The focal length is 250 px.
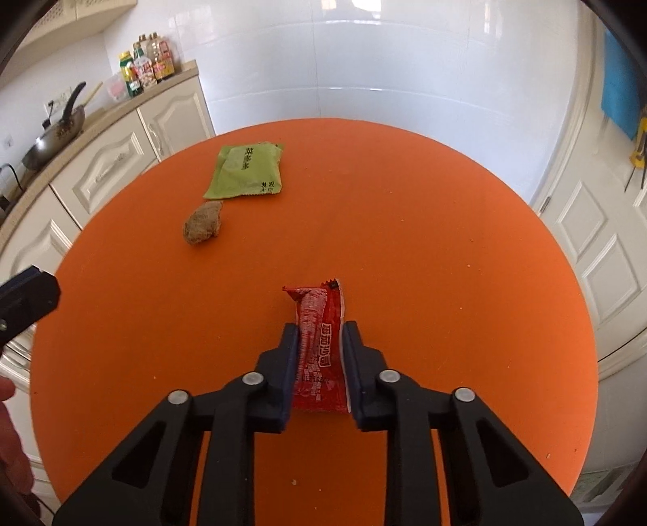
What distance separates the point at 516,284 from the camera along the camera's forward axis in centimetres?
14.1

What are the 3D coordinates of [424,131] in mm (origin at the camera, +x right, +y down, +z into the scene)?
(488, -613, 933)

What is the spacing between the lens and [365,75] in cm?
77.9

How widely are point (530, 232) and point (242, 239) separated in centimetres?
25.9

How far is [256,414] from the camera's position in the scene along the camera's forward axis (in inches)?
2.60

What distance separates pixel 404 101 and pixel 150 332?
3.722ft

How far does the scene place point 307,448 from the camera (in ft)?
0.326

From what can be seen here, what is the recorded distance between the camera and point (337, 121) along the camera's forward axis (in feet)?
0.997

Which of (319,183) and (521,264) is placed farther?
(319,183)

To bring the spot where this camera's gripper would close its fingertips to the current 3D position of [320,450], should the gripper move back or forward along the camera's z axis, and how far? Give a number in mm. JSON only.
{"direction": "back", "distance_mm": 31}

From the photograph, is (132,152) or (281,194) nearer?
(281,194)

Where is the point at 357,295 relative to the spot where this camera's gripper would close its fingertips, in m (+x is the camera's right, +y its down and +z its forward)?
(0.023, -0.020, 0.019)

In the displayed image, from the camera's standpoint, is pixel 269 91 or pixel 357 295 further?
pixel 269 91

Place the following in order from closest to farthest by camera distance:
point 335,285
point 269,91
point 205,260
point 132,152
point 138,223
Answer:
1. point 335,285
2. point 205,260
3. point 138,223
4. point 132,152
5. point 269,91

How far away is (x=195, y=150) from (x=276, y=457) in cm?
36.1

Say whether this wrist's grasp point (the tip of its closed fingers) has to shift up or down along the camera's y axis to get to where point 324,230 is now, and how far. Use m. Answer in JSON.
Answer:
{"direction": "up", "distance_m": 0.063}

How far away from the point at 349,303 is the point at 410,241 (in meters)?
0.067

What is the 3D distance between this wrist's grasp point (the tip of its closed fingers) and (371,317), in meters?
0.032

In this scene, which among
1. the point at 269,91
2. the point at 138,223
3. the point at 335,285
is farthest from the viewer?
the point at 269,91

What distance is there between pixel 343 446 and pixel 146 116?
1036 mm

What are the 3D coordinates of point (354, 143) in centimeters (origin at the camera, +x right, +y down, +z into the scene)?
(4.3, -14.3, 26.2)

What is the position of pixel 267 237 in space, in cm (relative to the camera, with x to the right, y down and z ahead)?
(-3.6, -2.2, 18.1)

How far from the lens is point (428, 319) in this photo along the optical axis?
13.5cm

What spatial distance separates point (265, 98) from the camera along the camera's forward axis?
92.2 cm

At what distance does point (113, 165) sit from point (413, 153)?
0.849 meters

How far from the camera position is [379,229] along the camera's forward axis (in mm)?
179

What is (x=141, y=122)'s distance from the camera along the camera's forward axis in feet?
2.010
